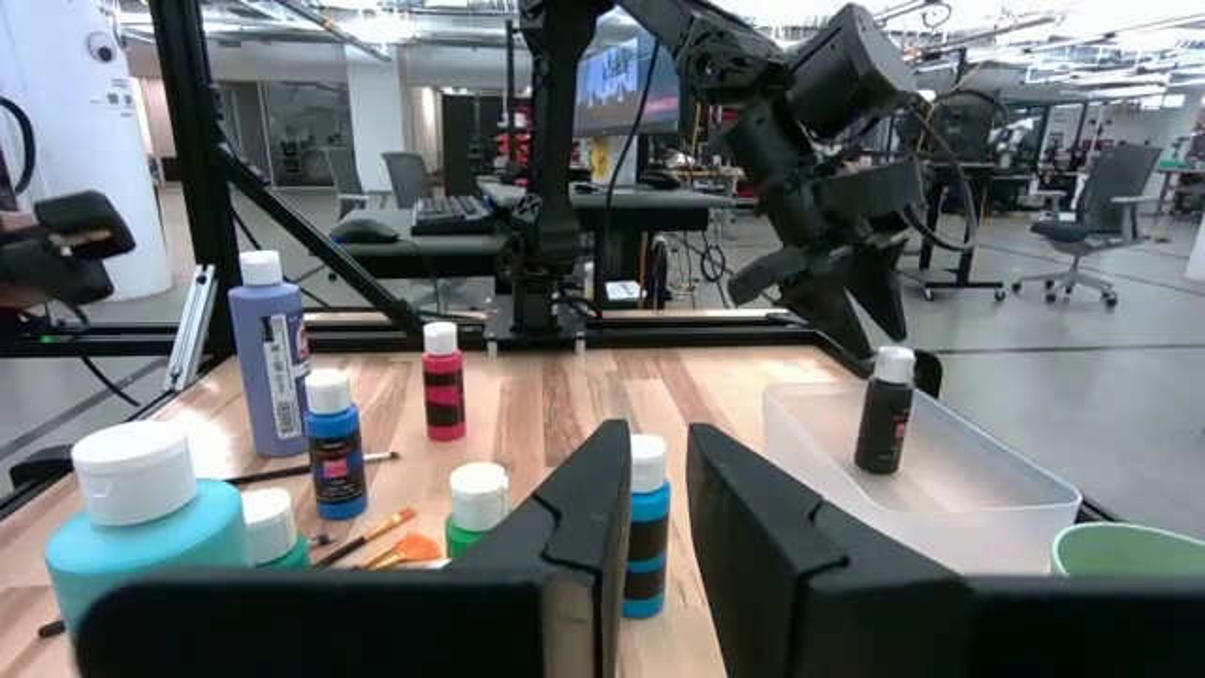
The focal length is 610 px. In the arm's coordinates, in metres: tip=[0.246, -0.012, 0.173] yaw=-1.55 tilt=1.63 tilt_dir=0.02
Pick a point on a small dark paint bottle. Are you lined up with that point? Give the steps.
Small dark paint bottle: pixel (885, 409)
Where the gripper would land, going straight down: below the image
Gap right in the image: about 0.212 m
Gap up in the image: about 0.340 m
Image right, in the arm's axes = (cos(yaw), sin(yaw)) = (cos(-1.55), sin(-1.55)) = (0.021, -1.000)
Image up, in the arm's axes = (-sin(yaw), cos(yaw)) = (1.000, 0.021)
Move = gap right * image right + gap up * image up = 0.212 * (0.021, -1.000) + 0.340 * (1.000, 0.021) = (0.344, -0.205) m
Goal = tip + move = (0.246, -0.012) + (0.344, -0.205) = (0.590, -0.217) m
Length of the move = sqrt(0.344^2 + (-0.205)^2) = 0.400 m
Lined up (within 0.02 m)? 0.400 >= 0.02, so no
